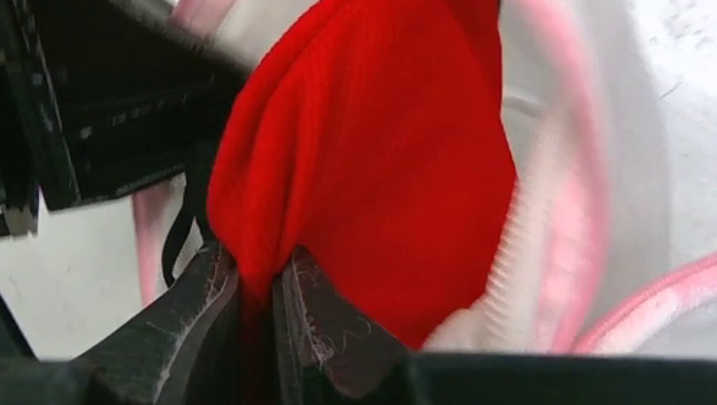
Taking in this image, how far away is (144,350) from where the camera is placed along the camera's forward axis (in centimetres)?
7.9

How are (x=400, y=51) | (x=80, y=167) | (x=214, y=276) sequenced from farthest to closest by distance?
1. (x=80, y=167)
2. (x=400, y=51)
3. (x=214, y=276)

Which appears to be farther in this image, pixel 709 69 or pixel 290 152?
pixel 709 69

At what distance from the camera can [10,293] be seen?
12.63 inches

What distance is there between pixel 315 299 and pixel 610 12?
224mm

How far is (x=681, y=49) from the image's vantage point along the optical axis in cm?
26.6

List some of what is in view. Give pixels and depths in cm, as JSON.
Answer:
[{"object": "red bra", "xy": [368, 152], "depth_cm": 14.7}]

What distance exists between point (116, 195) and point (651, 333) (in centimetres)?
19.1

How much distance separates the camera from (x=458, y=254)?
17.9cm

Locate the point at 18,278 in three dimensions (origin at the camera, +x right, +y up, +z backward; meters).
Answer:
(-0.186, -0.042, -0.322)

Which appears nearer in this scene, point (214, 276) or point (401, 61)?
point (214, 276)

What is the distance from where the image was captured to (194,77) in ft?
0.592

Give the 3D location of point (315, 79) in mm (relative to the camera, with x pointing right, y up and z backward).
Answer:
(-9, 25, -126)

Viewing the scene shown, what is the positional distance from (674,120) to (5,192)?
0.241 meters

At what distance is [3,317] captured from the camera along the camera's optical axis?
318 millimetres

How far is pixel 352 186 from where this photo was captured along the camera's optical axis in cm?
14.8

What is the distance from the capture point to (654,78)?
0.872ft
